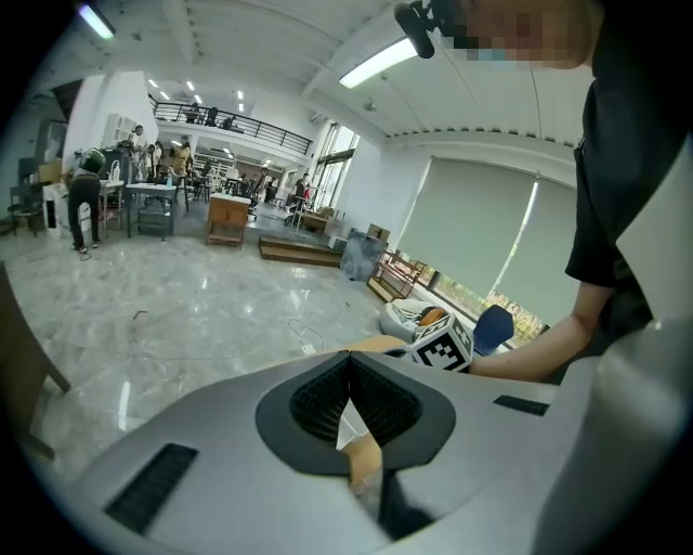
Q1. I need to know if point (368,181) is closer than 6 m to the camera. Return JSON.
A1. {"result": true}

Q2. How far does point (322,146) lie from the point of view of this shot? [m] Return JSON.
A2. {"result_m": 5.99}

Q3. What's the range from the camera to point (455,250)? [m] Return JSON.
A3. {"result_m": 2.23}

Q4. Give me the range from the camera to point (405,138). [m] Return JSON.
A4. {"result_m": 2.63}

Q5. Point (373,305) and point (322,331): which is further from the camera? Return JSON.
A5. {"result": "point (373,305)"}

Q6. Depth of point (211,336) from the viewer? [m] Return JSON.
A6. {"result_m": 0.97}

